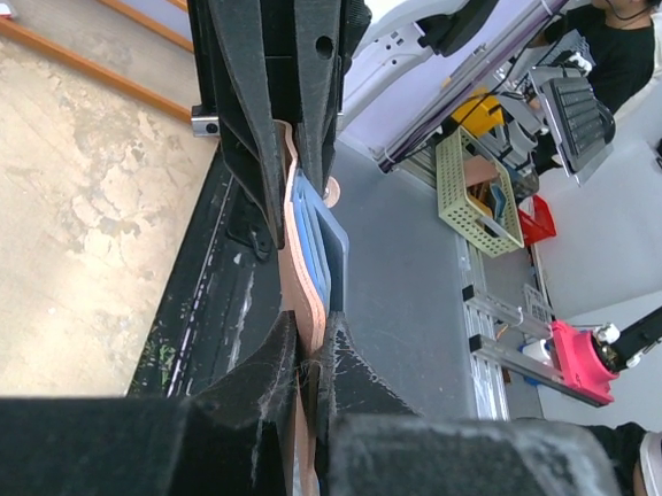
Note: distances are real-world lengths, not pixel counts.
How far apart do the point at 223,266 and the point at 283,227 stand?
0.454 metres

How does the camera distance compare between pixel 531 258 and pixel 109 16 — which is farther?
pixel 531 258

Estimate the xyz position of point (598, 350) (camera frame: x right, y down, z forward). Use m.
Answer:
(0.587, 0.226, 0.960)

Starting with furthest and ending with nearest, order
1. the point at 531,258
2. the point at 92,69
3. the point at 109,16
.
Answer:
the point at 531,258
the point at 109,16
the point at 92,69

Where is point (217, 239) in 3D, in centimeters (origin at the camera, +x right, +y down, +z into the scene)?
(-15.7, -1.2, 62.3)

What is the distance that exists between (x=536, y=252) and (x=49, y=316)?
3455mm

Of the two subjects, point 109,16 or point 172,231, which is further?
point 109,16

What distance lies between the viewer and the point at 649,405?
2215 millimetres

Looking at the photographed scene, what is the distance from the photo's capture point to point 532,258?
10.971ft

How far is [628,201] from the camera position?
2935 millimetres

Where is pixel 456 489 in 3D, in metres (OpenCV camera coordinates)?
(0.010, 0.019, 0.035)

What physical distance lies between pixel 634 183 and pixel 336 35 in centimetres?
344.3

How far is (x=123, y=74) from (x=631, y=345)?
109.4 cm

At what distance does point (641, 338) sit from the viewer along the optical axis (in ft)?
3.015

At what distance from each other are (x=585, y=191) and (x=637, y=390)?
5.021 feet

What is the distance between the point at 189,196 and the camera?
633 mm

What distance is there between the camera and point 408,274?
0.840 meters

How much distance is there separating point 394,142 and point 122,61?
53.2 centimetres

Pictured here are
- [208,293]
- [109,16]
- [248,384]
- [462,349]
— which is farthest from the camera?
[462,349]

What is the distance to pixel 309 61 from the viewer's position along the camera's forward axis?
18.5 cm

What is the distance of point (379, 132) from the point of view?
94.3 cm

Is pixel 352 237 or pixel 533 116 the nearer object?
pixel 352 237

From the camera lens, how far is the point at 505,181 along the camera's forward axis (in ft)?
3.898
